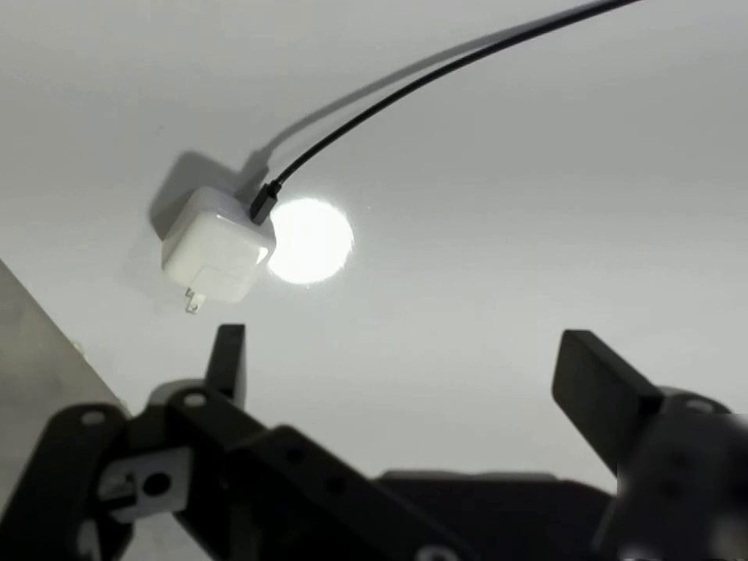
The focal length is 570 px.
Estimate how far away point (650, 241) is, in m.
0.34
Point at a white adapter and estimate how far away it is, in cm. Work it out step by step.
Position in the image: (218, 248)
Endpoints: (170, 229), (255, 282)
Apparent size = sqrt((255 - 170)^2 + (282 - 229)^2) = 100 px
Physical size: about 4.9 cm
Distance = focal length * physical size / apparent size = 570 * 4.9 / 100 = 27.9 cm
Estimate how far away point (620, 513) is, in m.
0.08
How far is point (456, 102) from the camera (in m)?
0.27
